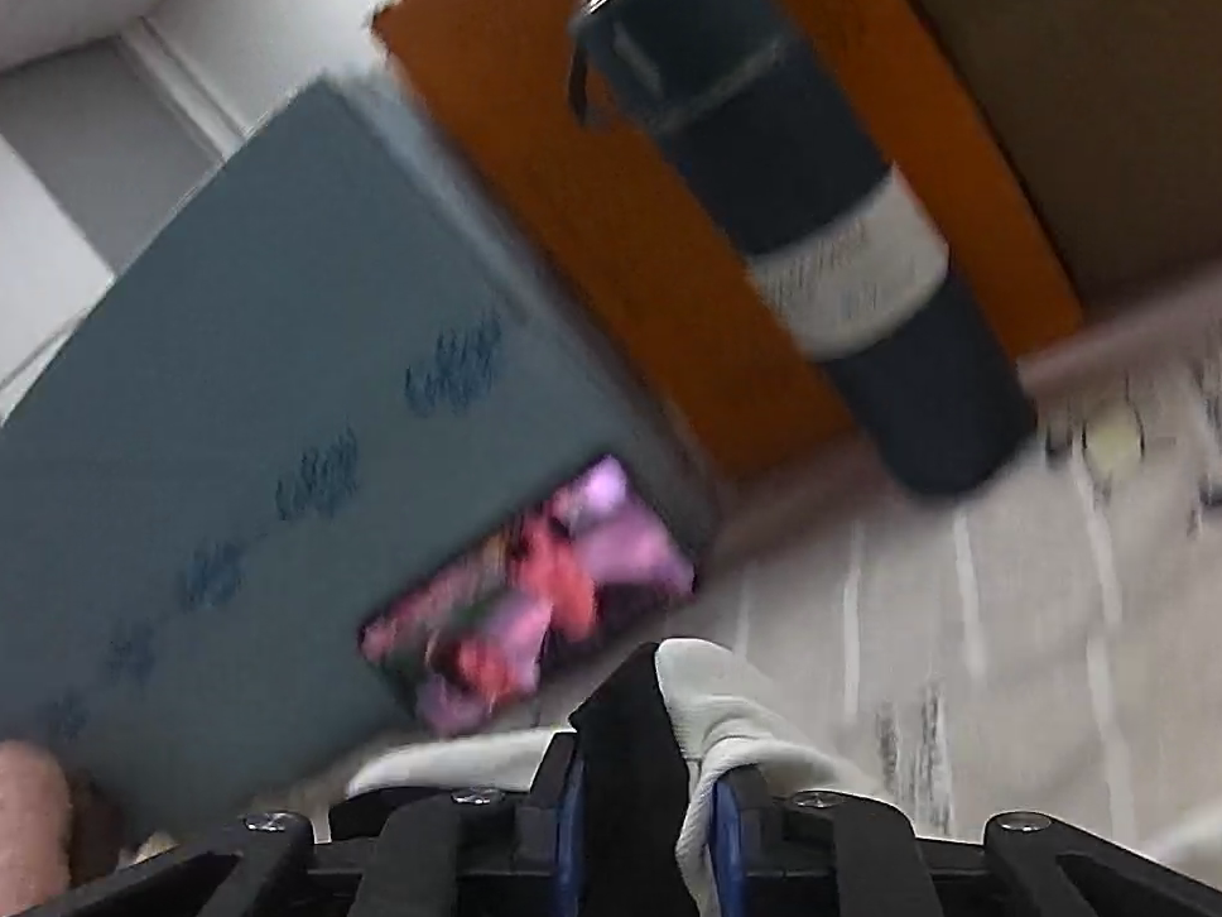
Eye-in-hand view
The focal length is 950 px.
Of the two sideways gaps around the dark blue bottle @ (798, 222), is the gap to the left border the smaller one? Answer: no
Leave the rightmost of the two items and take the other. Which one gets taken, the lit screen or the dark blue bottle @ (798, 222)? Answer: the lit screen
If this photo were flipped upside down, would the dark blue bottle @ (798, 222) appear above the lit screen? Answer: no
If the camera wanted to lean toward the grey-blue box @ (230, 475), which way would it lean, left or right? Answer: left
